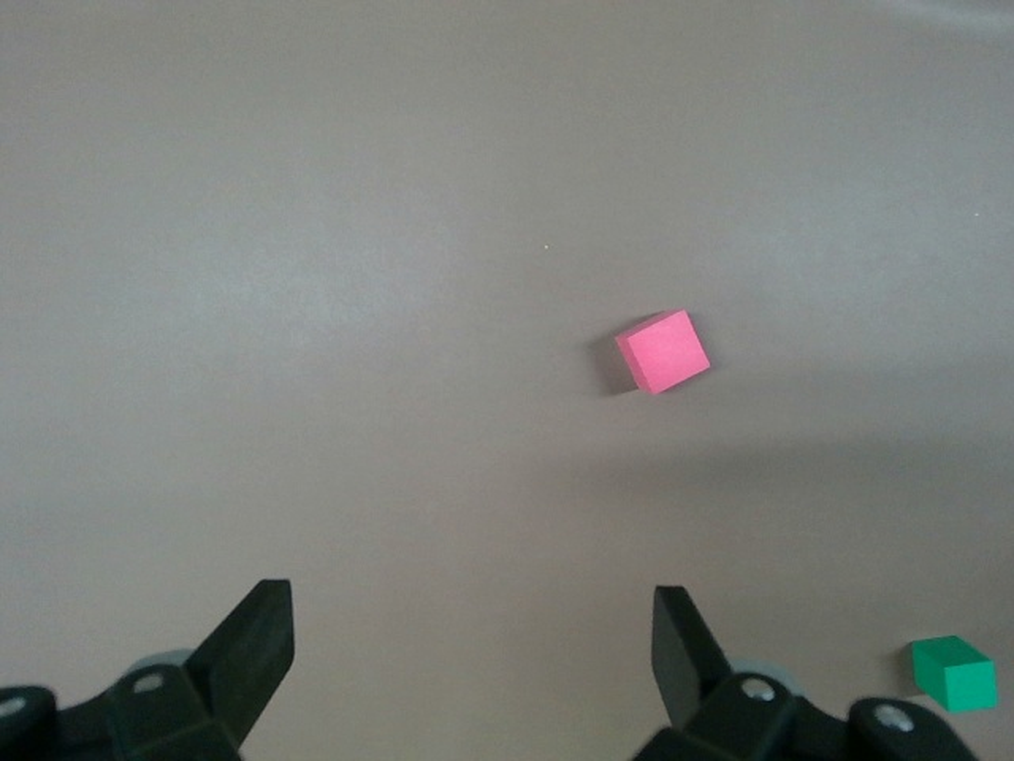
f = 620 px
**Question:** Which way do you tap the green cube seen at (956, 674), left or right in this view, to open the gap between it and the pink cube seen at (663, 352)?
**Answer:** right

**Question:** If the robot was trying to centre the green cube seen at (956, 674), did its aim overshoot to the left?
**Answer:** yes

